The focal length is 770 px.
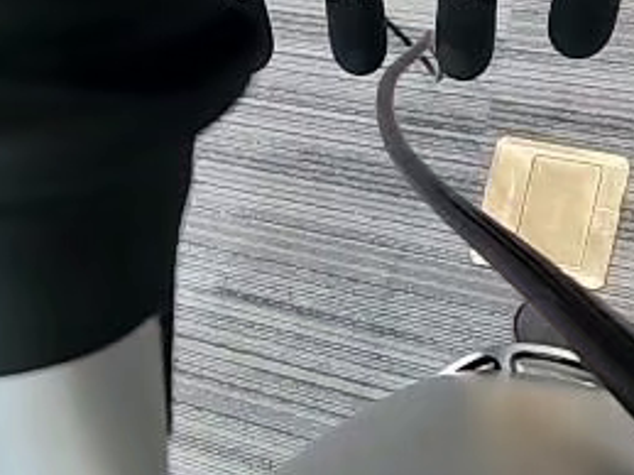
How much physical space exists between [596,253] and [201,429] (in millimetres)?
358

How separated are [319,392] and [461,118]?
251mm

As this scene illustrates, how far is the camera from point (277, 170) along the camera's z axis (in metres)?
0.670

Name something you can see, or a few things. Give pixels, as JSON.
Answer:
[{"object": "brass floor plate", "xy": [556, 209]}]

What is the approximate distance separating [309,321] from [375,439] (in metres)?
0.548

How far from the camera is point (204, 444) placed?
26.23 inches

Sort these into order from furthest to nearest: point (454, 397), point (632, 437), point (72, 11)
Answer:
point (454, 397)
point (632, 437)
point (72, 11)

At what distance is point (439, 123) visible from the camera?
620mm

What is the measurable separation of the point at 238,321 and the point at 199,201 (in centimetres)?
11.3

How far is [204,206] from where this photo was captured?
69.3cm

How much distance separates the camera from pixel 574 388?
9.6cm

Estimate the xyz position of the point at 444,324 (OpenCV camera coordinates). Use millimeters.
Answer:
(101, 69, 599)

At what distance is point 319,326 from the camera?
0.637 meters

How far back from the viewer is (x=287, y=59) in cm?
67.9

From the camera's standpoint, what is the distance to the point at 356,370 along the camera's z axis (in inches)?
24.46

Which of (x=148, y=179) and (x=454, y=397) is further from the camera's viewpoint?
(x=454, y=397)

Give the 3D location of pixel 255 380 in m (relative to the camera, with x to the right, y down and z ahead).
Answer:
(-0.050, 0.120, 0.654)

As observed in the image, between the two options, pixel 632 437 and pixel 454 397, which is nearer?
pixel 632 437
